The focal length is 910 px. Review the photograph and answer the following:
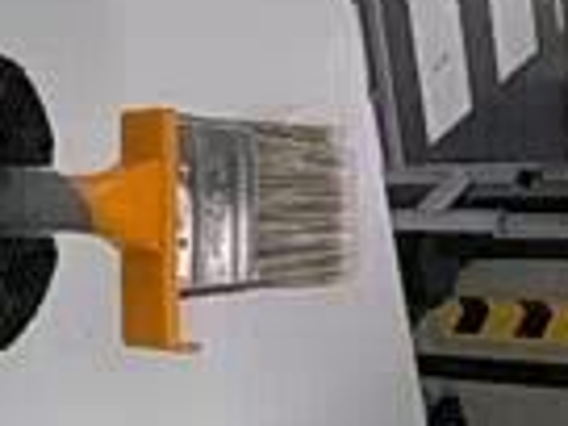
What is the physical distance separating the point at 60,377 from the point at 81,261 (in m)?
0.049

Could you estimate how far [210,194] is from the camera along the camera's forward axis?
23.9 cm

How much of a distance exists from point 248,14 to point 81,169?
15.8 centimetres

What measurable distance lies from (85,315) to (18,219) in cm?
22.5

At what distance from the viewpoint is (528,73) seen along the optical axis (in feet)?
11.663

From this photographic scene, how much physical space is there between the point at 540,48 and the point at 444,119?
1196 mm

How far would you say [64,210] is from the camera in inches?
7.45

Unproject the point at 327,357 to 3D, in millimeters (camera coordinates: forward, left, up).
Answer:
(582, -29, -92)

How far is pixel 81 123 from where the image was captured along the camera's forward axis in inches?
15.45

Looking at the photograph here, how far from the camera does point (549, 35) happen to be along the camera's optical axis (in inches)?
149.39

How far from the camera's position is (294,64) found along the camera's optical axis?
1.784ft

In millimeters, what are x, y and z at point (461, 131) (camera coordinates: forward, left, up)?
(2900, -577, 265)

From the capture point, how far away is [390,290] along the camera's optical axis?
26.04 inches

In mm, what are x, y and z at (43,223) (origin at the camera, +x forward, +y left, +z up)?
(184, 47, -2)

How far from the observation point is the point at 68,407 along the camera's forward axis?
1.269 feet

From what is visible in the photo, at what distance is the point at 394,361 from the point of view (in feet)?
2.199

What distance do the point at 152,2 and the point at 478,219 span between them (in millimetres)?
1223

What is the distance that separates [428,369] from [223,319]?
56.77 inches
